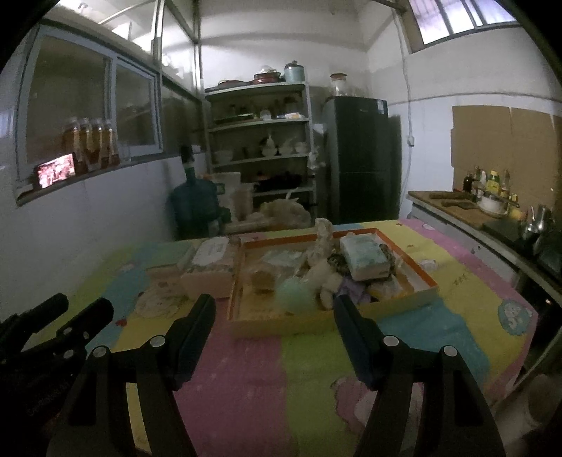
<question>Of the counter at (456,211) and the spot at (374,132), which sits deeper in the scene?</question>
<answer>spot at (374,132)</answer>
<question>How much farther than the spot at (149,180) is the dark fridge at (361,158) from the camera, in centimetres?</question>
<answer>95.5</answer>
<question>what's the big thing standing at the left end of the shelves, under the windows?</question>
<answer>a large blue-green water bottle</answer>
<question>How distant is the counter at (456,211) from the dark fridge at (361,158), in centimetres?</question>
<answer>120.2</answer>
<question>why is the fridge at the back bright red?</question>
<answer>It isn't red, the fridge is dark grey or black.</answer>
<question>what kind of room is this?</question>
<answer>a kitchen</answer>
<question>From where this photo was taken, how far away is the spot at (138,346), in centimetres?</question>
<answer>23.9</answer>
